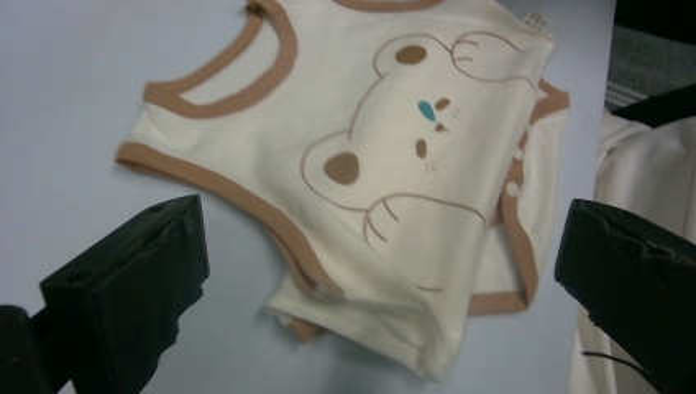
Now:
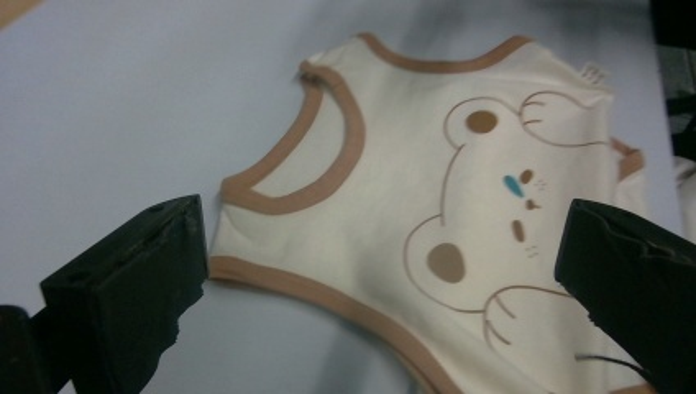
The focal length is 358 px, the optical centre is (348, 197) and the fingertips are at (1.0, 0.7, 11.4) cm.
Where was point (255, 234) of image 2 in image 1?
[170, 131]
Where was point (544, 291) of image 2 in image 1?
[433, 201]
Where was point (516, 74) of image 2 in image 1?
[456, 16]
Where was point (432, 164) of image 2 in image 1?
[353, 88]
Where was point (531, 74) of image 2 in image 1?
[471, 17]
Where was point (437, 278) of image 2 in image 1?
[329, 179]
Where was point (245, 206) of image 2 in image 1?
[167, 107]
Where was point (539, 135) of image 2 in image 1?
[465, 70]
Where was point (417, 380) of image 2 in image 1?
[284, 256]
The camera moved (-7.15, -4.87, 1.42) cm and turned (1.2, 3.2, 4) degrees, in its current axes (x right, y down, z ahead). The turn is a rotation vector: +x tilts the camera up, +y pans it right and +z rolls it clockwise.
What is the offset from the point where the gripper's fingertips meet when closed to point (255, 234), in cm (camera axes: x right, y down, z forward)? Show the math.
Same point in image 1: (170, 131)
Lens distortion: small
Corrected for the turn = (170, 131) rotated by (-1.2, -3.2, -4) degrees = (141, 150)
Disparity in x = 141 − 255 = -114 px
Pixels from centre = 141 − 348 = -207 px
Depth = (focal length × move right − pixels from centre × move ahead) ÷ disparity = (358 × (-7.15) − (-207) × 1.42) ÷ (-114) = (-2559.7 − (-293.94)) ÷ (-114) = -2265.76 ÷ (-114) = 19.9 cm
Right of the camera = (x − centre x) × depth ÷ focal length = (255 − 348) × 19.9 ÷ 358 = -5.2 cm
Down from the camera = (y − centre y) × depth ÷ focal length = (234 − 197) × 19.9 ÷ 358 = 2.1 cm
From the fingertips = (right, down, depth) − fingertips = (-5.2, 2.1, 19.9) − (1.0, 0.7, 11.4) = (-6.2, 1.4, 8.5) cm
Between the fingers? no
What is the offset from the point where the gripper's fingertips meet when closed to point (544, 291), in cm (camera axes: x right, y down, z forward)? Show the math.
Same point in image 1: (433, 201)
Lens distortion: small
Corrected for the turn = (433, 201) rotated by (-1.2, -3.2, -4) degrees = (412, 203)
Disparity in x = 412 − 544 = -132 px
Pixels from centre = 412 − 348 = 64 px
Depth = (focal length × move right − pixels from centre × move ahead) ÷ disparity = (358 × (-7.15) − 64 × 1.42) ÷ (-132) = (-2559.7 − 90.88) ÷ (-132) = -2650.58 ÷ (-132) = 20.1 cm
Right of the camera = (x − centre x) × depth ÷ focal length = (544 − 348) × 20.1 ÷ 358 = 11.0 cm
Down from the camera = (y − centre y) × depth ÷ focal length = (291 − 197) × 20.1 ÷ 358 = 5.3 cm
From the fingertips = (right, down, depth) − fingertips = (11.0, 5.3, 20.1) − (1.0, 0.7, 11.4) = (10.0, 4.6, 8.7) cm
Between the fingers? no
